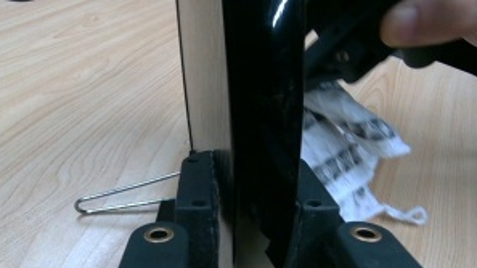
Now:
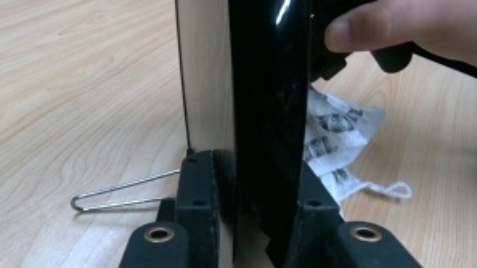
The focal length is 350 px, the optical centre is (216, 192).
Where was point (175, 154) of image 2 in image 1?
[172, 157]
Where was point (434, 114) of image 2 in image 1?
[431, 112]
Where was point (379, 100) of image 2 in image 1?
[376, 98]
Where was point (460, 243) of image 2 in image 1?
[459, 241]
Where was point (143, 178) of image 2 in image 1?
[140, 181]
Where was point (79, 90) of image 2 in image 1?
[75, 94]
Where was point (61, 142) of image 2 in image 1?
[57, 146]
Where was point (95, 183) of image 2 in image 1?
[91, 187]
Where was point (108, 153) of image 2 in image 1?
[104, 156]
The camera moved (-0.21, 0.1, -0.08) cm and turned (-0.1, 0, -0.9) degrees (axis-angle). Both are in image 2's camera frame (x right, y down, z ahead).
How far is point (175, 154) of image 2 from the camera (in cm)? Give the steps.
Same point in image 1: (172, 157)
Lens distortion: small
With the camera's turn undone = (172, 157) rotated by (0.1, 0, 0.9) degrees = (173, 156)
Parallax in x = 173 - 175 = -2 px, too small to triangulate
Depth ≈ 25.3 cm
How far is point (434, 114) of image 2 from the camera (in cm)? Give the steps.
Same point in image 1: (431, 112)
Lens distortion: small
With the camera's turn undone = (431, 112) rotated by (0.1, 0, 0.9) degrees = (432, 115)
Parallax in x = 432 - 434 = -2 px, too small to triangulate
Depth ≈ 36.0 cm
